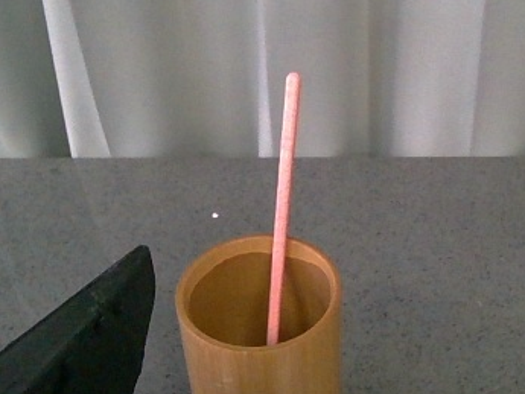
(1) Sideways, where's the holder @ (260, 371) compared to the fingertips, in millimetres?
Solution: 45 mm to the left.
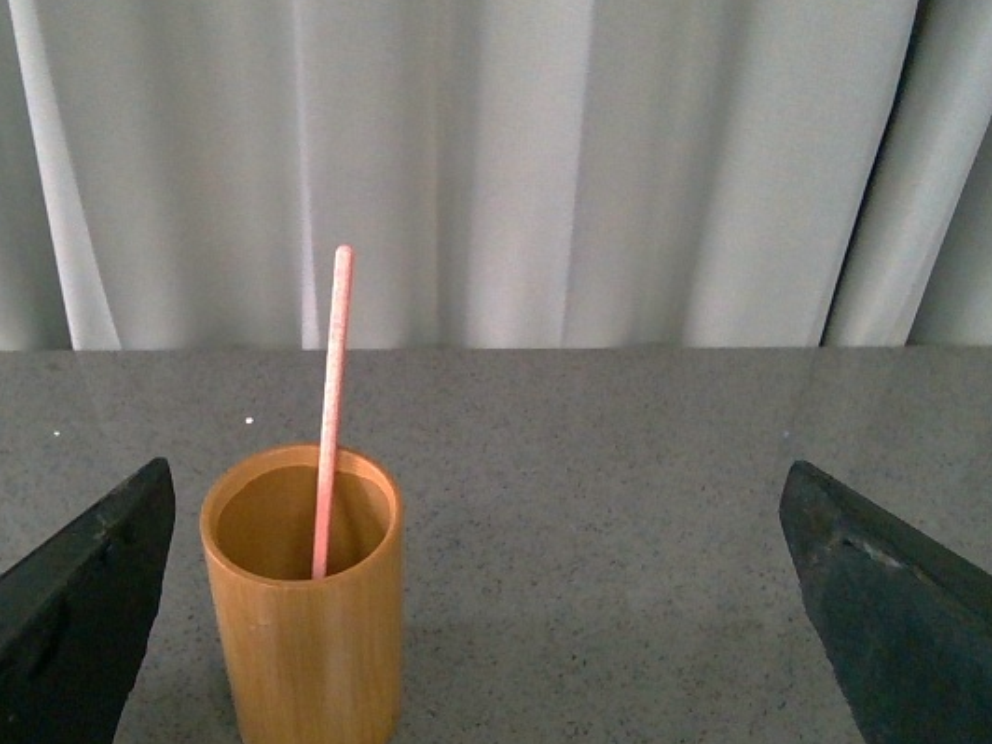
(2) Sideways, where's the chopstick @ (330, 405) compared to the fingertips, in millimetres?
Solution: 40 mm to the left.
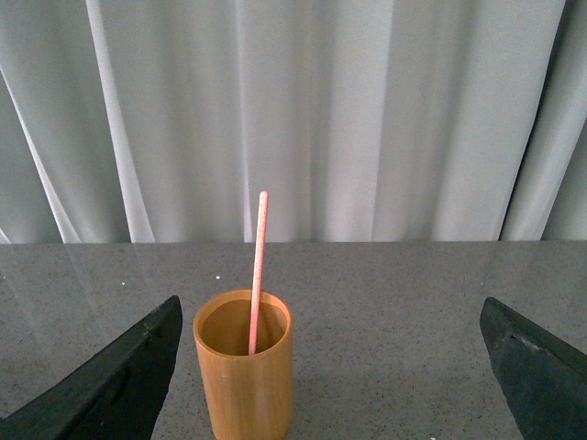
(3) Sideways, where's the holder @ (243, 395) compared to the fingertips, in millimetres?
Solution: 49 mm to the left.
